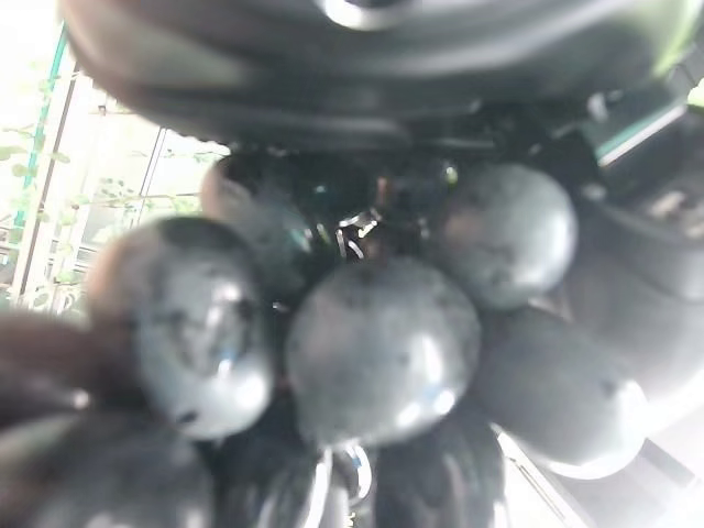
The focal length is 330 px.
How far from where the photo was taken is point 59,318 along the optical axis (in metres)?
0.063

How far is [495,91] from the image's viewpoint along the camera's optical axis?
8.3 centimetres

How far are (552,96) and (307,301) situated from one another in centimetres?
8.1

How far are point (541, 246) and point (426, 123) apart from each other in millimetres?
45

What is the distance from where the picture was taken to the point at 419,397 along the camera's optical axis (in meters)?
0.075

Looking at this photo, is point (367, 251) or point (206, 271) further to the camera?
point (367, 251)

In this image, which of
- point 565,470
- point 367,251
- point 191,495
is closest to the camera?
point 191,495

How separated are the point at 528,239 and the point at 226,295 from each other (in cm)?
7.6

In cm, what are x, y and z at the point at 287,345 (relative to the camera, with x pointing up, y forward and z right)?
(-1.5, 7.0, -1.7)

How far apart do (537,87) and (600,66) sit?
14mm

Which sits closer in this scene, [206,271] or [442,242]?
[206,271]

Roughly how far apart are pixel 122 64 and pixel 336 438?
0.430 ft

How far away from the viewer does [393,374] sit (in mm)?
68

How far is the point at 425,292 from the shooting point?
73 millimetres

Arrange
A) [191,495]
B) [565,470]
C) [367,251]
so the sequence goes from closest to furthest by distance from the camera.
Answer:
1. [191,495]
2. [565,470]
3. [367,251]

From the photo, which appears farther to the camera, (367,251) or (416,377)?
(367,251)

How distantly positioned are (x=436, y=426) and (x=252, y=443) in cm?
4.7

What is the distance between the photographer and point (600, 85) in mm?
84

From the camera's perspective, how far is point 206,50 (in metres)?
0.103

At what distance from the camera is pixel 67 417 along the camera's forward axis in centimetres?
5.7

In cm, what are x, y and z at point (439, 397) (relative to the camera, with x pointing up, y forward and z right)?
(-2.9, 7.9, 1.7)

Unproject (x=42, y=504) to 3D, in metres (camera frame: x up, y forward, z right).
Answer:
(-0.043, 0.060, -0.061)

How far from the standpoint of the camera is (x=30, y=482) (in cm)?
6.2
